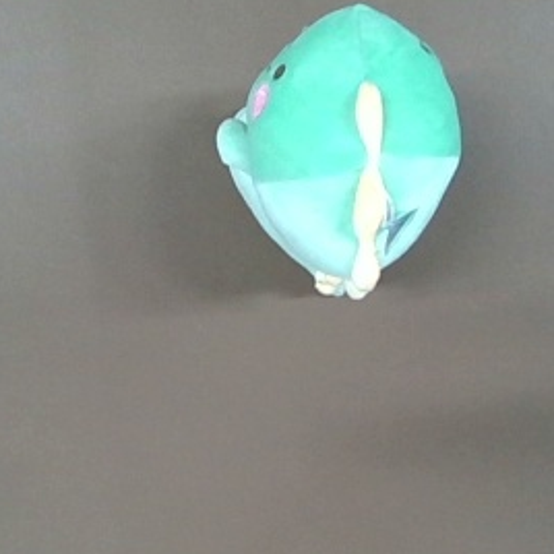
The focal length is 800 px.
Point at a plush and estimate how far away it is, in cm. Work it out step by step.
Position in the image: (342, 145)
Opposite edges: (269, 63), (427, 221)
Size in pixels = √((427 - 269)² + (221 - 63)²) = 223 px
True size ≈ 10.5 cm
Depth = focal length × true size / size in pixels = 800 × 10.5 / 223 = 37.7 cm
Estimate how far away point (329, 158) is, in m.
0.357
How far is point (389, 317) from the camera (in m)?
0.557
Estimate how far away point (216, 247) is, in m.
0.544
